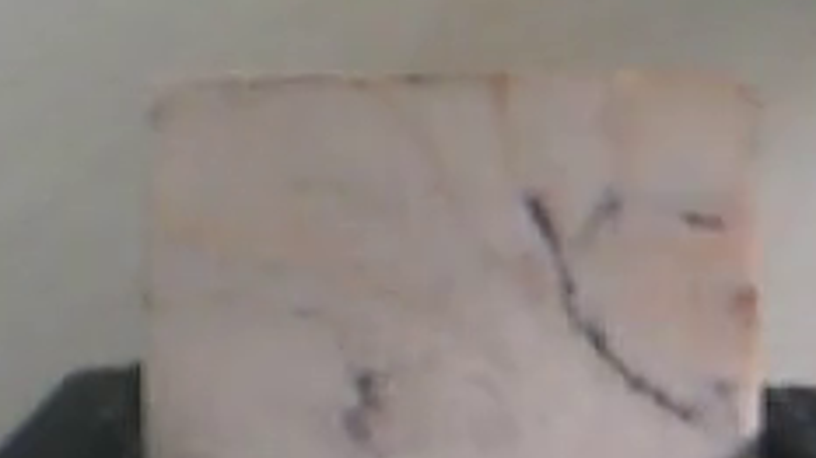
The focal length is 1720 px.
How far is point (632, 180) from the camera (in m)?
0.111
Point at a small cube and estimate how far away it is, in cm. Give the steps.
Pixel: (450, 361)
Edge pixels: (148, 381), (758, 381)
Size in pixels = 758 - 148 = 610 px
Real size ~ 3.8 cm
Depth = focal length * real size / size in pixels = 1720 * 3.8 / 610 = 10.7 cm
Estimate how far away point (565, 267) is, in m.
0.110
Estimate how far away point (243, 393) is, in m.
0.108
